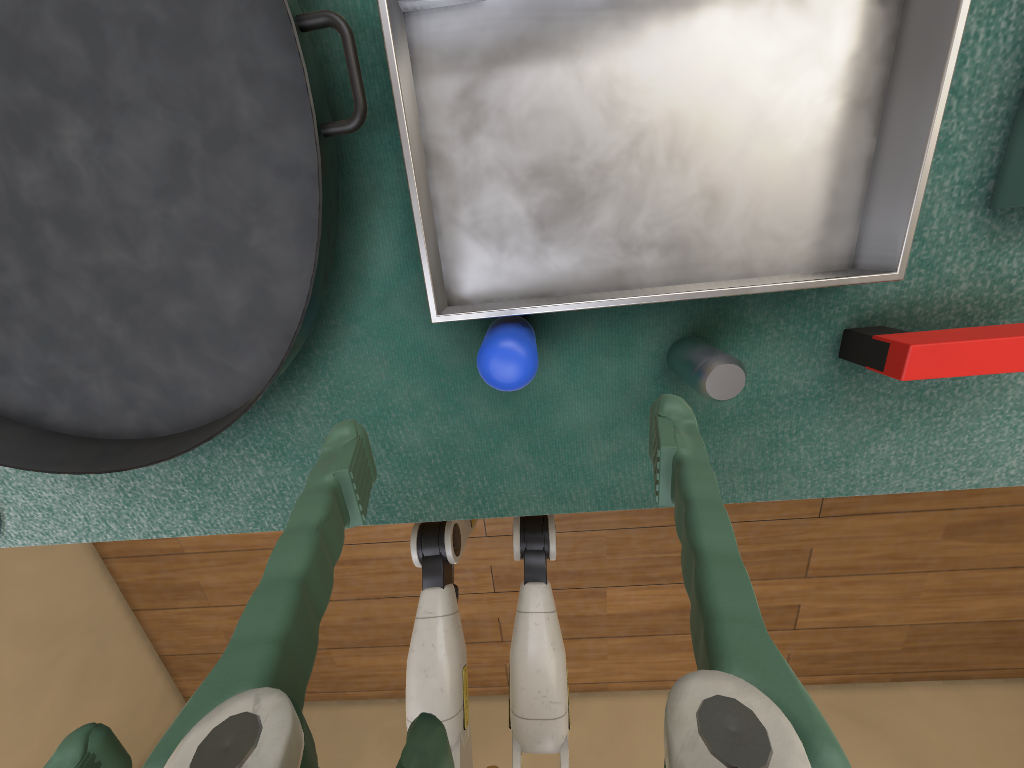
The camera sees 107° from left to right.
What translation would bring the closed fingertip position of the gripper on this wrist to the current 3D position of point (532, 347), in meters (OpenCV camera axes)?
(0.019, -0.056, 0.150)

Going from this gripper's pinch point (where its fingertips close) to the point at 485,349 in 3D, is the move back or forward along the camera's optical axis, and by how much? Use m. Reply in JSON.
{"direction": "forward", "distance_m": 0.147}

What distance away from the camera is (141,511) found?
0.509 m

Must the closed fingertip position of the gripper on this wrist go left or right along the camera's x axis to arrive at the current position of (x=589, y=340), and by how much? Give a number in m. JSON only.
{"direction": "right", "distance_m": 0.086}

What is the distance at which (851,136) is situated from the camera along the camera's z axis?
1.108 ft

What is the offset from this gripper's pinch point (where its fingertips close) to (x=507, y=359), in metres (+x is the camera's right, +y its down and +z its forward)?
(-0.002, -0.045, 0.144)

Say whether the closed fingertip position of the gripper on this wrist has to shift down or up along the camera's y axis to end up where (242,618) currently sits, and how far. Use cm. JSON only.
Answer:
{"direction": "down", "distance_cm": 2.7}

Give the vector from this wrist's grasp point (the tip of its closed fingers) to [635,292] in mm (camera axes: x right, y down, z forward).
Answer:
(120, -112, 189)

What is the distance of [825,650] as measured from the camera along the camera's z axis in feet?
5.194

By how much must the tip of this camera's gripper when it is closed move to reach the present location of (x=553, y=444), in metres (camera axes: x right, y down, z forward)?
(0.052, 0.048, 0.282)

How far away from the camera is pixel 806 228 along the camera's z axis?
1.194 feet

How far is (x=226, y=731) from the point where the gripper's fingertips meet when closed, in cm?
12.6

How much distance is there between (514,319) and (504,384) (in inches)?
3.30

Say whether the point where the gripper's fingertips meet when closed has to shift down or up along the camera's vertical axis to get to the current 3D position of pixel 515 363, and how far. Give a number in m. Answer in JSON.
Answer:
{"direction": "up", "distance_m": 0.042}

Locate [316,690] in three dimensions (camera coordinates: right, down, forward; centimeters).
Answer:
(-90.5, 142.0, 176.2)

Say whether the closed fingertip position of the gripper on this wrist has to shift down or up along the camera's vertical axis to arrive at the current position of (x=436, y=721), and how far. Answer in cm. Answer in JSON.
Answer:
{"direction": "down", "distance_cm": 10.2}

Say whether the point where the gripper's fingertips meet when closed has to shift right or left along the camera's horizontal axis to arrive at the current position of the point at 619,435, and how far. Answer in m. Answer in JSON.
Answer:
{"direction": "right", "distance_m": 0.129}

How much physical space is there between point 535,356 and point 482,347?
0.046 m

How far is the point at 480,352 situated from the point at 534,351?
1.83 inches

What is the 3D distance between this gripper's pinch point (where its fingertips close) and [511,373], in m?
0.152
